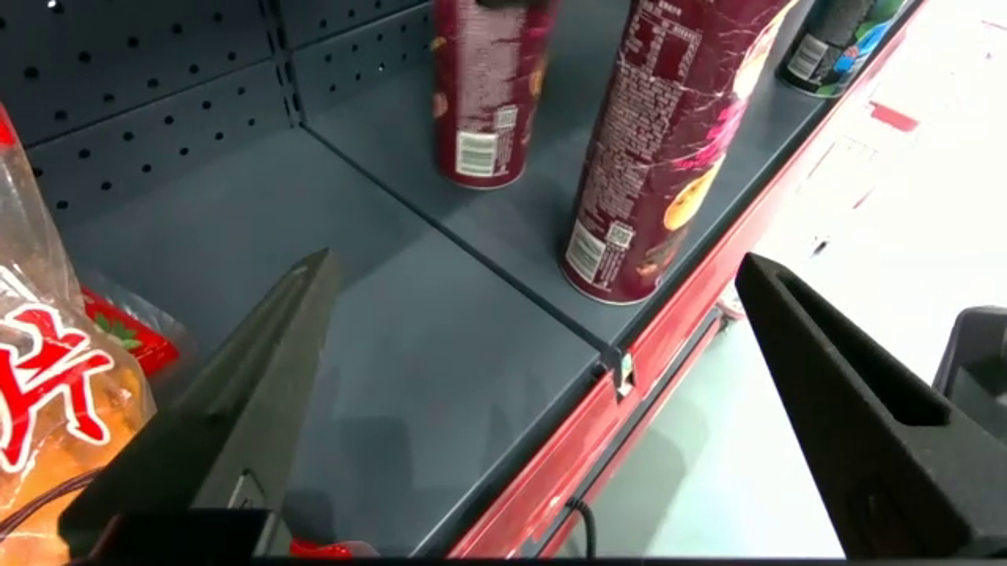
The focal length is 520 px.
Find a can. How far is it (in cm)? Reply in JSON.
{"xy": [491, 40], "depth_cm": 27.7}
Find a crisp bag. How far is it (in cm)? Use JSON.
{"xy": [74, 393], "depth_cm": 16.8}
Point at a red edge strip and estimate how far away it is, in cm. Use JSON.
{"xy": [523, 511], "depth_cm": 25.3}
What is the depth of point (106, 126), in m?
0.297
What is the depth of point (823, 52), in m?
0.471
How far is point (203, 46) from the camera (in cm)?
31.3
